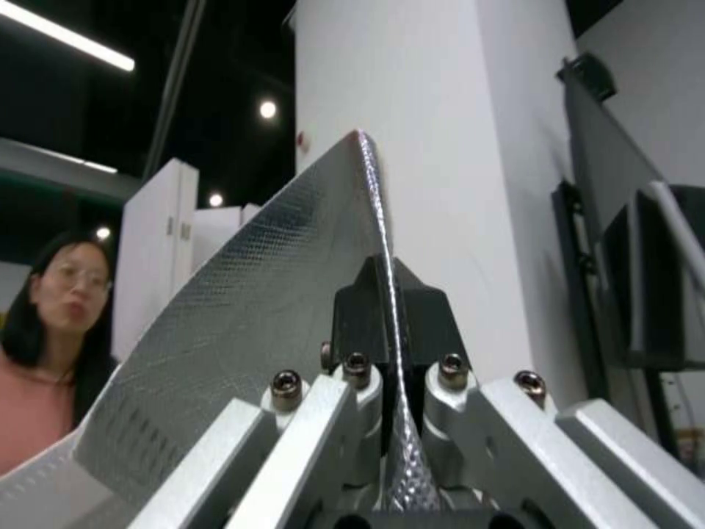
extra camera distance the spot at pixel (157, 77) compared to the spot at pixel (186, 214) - 219.4 cm
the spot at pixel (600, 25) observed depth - 264.7 cm
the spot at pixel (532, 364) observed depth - 89.0 cm
